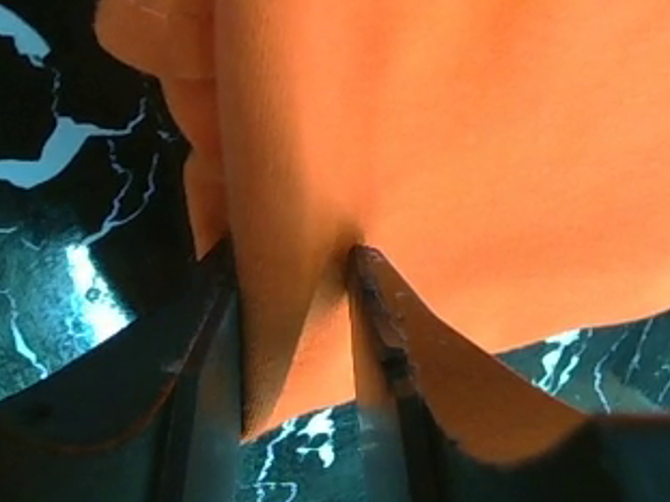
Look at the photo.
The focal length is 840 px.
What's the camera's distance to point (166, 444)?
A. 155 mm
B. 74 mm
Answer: B
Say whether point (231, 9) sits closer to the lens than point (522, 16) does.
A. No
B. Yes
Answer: B
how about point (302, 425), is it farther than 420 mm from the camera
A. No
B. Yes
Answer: A
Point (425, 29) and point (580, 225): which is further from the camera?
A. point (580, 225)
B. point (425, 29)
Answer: A
